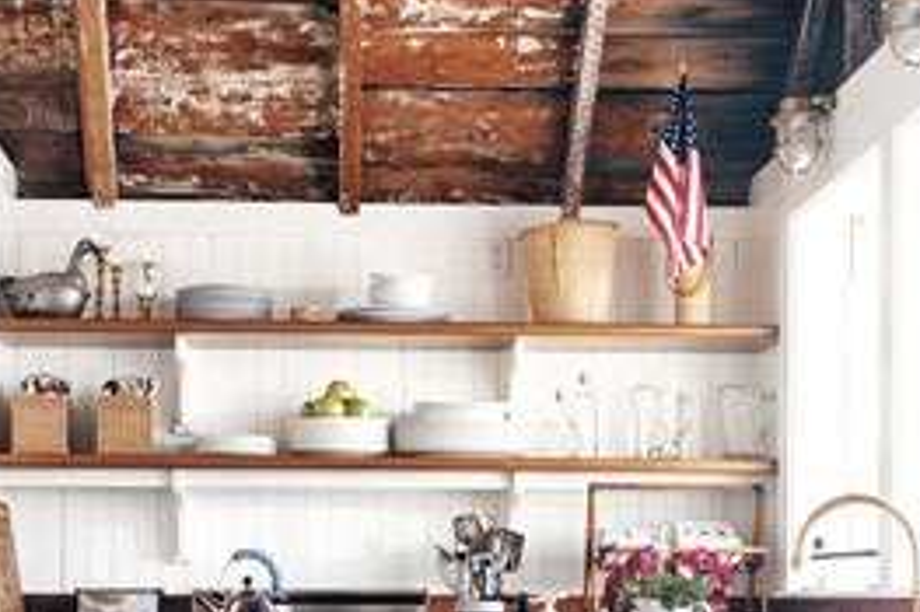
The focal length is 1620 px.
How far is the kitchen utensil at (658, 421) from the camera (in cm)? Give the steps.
Opposite edges: (659, 386), (659, 459)
Actual size ~ 20.9 cm
Size in pixels = 459 - 386 = 73 px
Distance from the camera = focal length * actual size / size in pixels = 1620 * 20.9 / 73 = 463.8 cm
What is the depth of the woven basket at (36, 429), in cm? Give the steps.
Opposite edges: (40, 393), (40, 457)
Actual size ~ 17.4 cm
Size in pixels = 457 - 393 = 64 px
Distance from the camera = focal length * actual size / size in pixels = 1620 * 17.4 / 64 = 440.4 cm
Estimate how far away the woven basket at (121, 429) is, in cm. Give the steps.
Opposite edges: (125, 394), (125, 457)
Actual size ~ 17.1 cm
Size in pixels = 457 - 394 = 63 px
Distance from the camera = focal length * actual size / size in pixels = 1620 * 17.1 / 63 = 439.7 cm
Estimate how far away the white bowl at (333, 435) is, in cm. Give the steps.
Opposite edges: (287, 435), (388, 435)
Actual size ~ 27.5 cm
Size in pixels = 388 - 287 = 101 px
Distance from the camera = focal length * actual size / size in pixels = 1620 * 27.5 / 101 = 441.1 cm
